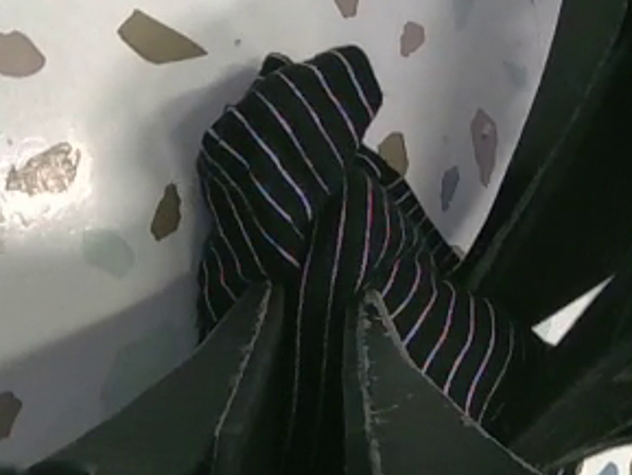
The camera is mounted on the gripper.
Estimate the real-world distance between the spot at pixel (316, 467) and the spot at pixel (440, 33). Measure in centimeters. Roughly is fine. Leave out the unit. 12
Estimate the real-world distance between the spot at pixel (296, 410) and the spot at pixel (344, 191). Measure in centimeters. Roughly is fine. Leave out the unit. 4
Estimate the real-world distance between the spot at pixel (329, 147) and the spot at pixel (609, 268). Measure in centimeters. Roughly is fine. Leave out the unit. 8
Which is nearer to the camera, would you say: the spot at pixel (440, 33) or the spot at pixel (296, 410)? spot at pixel (296, 410)
Which sits further from the lens, the spot at pixel (609, 268) or the spot at pixel (316, 467)? spot at pixel (609, 268)
